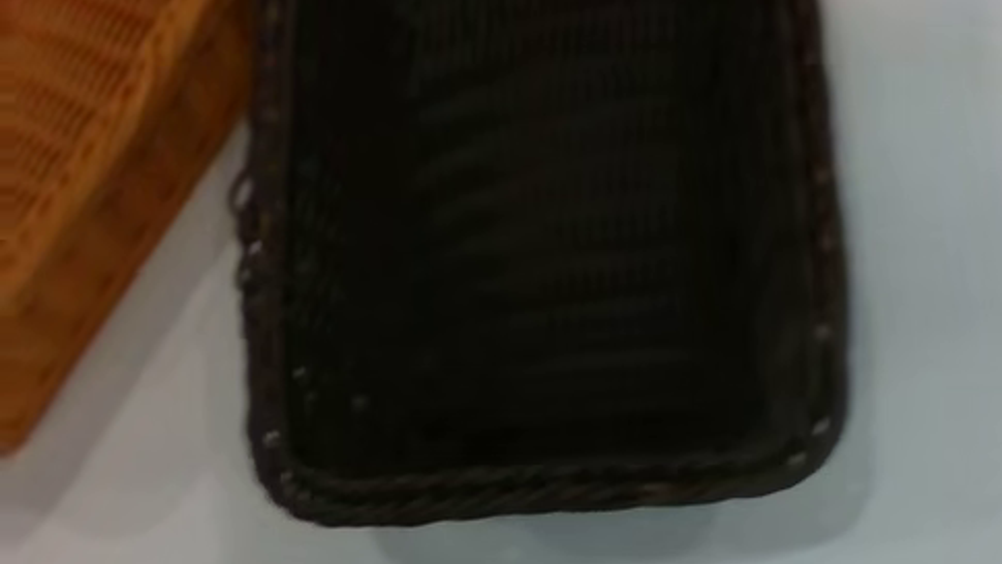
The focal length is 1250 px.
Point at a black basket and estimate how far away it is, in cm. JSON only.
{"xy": [544, 273], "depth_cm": 52.4}
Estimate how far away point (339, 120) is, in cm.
51.0
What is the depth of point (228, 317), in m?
0.55
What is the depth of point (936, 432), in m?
0.48
